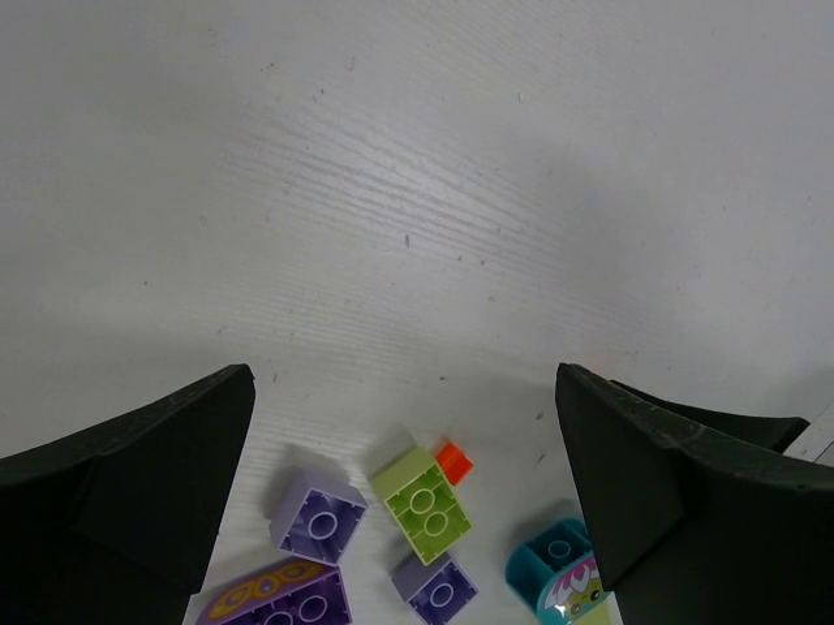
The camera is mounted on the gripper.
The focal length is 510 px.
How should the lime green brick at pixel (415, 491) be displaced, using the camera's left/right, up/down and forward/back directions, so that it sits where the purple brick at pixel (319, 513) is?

Left by 1.6 inches, down by 0.2 inches, back by 0.7 inches.

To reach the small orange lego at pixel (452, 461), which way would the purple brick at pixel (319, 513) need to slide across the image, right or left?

Right.

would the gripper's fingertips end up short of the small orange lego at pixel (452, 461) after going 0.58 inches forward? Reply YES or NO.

YES.

